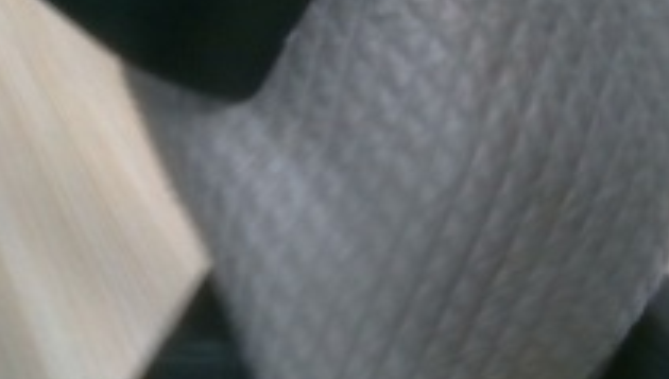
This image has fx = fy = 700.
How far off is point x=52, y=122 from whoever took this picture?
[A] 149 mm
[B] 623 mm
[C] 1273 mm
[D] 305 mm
D
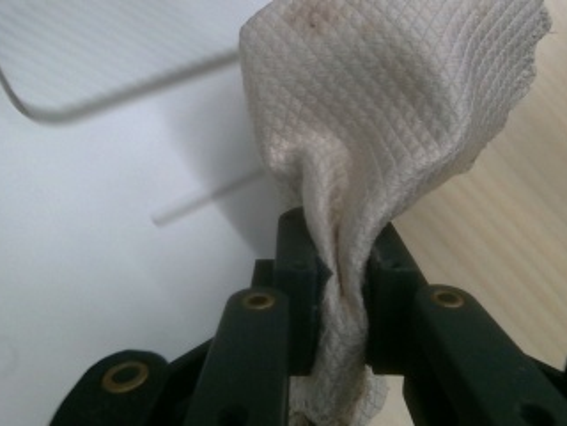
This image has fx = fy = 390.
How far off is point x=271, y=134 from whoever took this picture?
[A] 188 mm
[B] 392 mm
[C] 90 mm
C
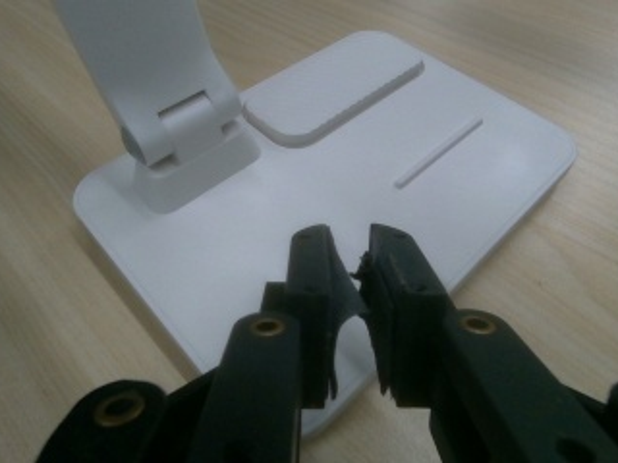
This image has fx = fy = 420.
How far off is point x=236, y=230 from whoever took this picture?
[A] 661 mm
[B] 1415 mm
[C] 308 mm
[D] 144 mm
D
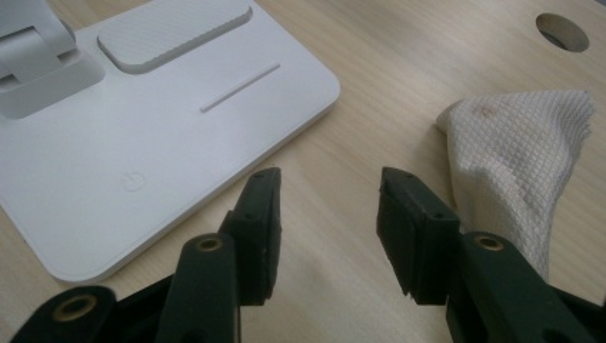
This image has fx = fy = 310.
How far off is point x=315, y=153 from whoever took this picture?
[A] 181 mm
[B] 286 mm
A
